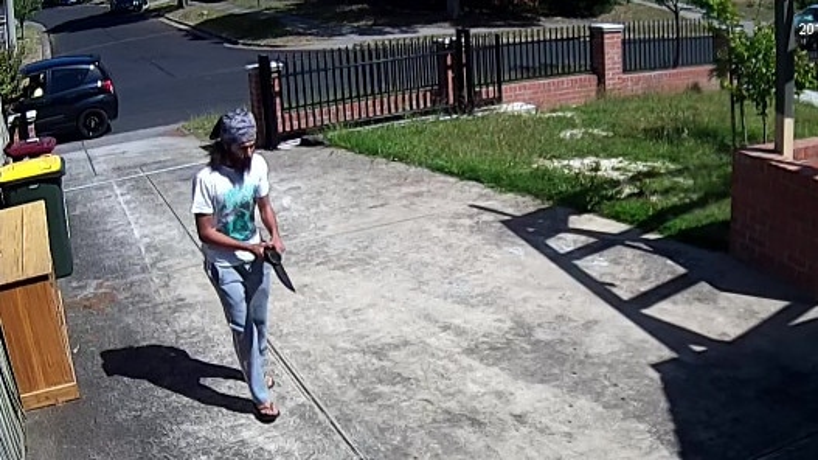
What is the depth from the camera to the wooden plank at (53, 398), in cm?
623.4
